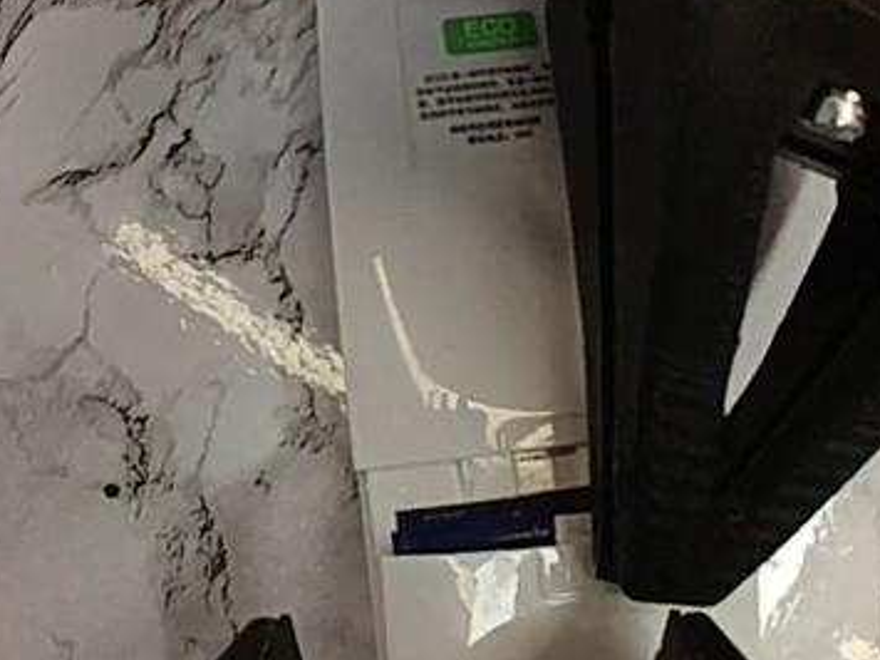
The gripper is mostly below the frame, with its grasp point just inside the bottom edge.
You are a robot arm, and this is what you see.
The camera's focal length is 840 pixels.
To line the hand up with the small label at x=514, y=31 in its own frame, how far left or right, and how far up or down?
0.5 centimeters right; 6.1 centimeters up
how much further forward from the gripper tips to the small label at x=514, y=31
~7.1 centimeters
